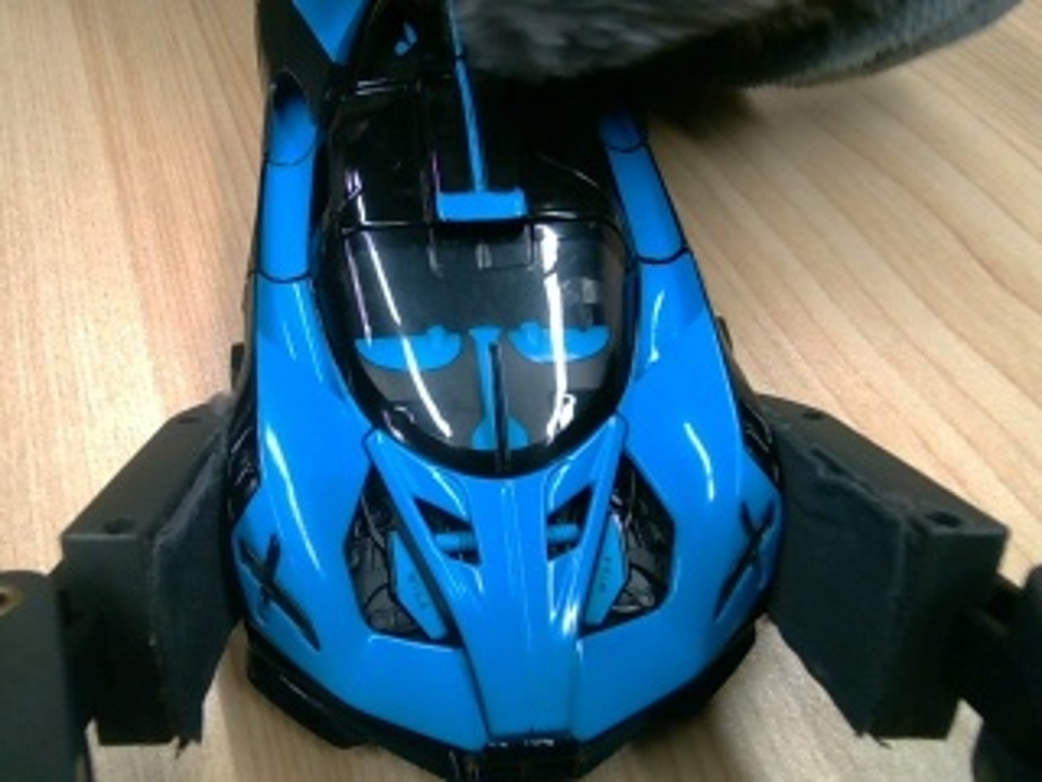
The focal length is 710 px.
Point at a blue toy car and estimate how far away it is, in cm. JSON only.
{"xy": [503, 503], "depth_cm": 7.2}
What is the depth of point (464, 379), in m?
0.077
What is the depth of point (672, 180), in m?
0.141
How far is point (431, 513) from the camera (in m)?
0.072
